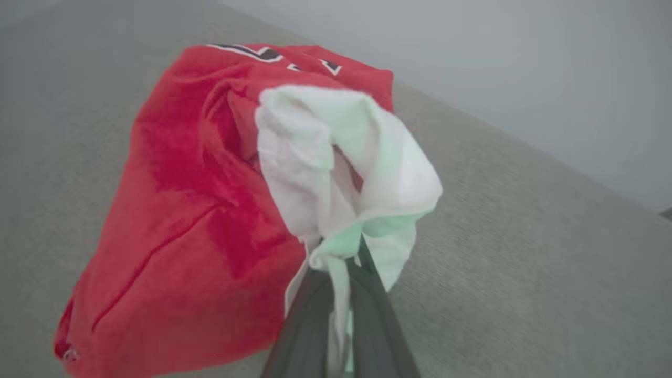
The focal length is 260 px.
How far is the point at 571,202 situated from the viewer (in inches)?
9.49

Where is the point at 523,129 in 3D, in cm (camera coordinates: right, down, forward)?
(31.1, -9.8, 41.6)

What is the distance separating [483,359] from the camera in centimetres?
16.1

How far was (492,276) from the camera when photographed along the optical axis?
7.40 inches

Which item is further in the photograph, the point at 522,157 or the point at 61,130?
the point at 522,157

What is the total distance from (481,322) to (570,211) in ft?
0.508

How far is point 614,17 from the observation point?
26.9 cm

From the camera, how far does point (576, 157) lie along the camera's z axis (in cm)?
40.1

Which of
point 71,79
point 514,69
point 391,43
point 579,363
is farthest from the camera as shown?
point 391,43

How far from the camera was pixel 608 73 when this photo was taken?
30.8cm

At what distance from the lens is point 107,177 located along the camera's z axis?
19.9 centimetres

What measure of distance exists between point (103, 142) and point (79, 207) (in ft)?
0.198

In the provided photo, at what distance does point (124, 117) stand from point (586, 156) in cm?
60.9

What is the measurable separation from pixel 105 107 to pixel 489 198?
358mm

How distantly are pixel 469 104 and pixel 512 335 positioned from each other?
377 mm

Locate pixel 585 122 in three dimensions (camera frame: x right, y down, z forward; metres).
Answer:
(0.366, -0.098, 0.361)

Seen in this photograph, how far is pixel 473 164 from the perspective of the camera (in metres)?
0.244

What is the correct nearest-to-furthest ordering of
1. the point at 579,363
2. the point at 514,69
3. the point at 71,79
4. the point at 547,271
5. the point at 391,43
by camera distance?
1. the point at 579,363
2. the point at 547,271
3. the point at 71,79
4. the point at 514,69
5. the point at 391,43

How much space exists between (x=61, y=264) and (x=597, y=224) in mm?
440

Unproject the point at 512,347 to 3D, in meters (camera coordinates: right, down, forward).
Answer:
(0.118, 0.106, 0.167)

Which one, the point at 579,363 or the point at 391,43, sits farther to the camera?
the point at 391,43

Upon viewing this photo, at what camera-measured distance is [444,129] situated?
26.5cm

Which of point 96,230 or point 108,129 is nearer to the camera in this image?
point 96,230
